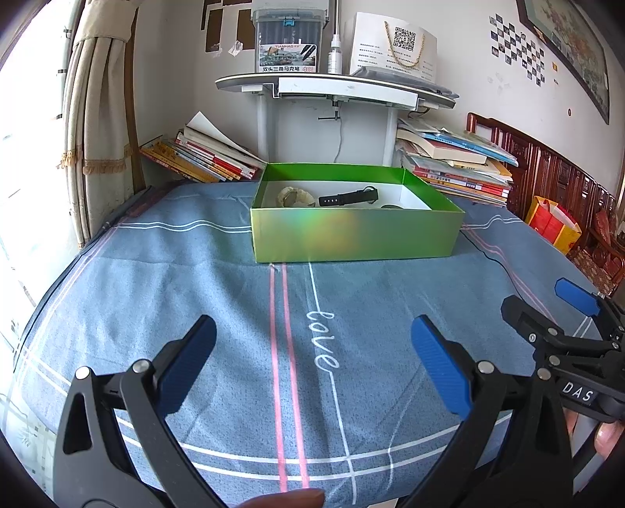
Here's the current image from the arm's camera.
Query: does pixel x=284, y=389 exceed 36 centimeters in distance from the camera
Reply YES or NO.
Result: NO
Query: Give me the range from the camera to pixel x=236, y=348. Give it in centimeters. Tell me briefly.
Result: It's about 18.9 centimeters away.
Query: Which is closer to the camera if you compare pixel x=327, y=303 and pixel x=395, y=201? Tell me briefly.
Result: Pixel x=327, y=303 is closest.
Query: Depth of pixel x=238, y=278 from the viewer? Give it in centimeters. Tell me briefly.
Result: 26.5 centimeters.
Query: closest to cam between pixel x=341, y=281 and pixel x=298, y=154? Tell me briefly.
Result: Going with pixel x=341, y=281.
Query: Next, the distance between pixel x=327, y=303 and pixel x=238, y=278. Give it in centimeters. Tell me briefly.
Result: Close to 10.5 centimeters.
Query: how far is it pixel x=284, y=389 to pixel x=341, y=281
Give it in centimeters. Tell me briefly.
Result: Straight line: 14.2 centimeters.
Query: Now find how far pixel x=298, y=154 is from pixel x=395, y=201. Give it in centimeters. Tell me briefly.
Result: Around 35.0 centimeters, point to point.
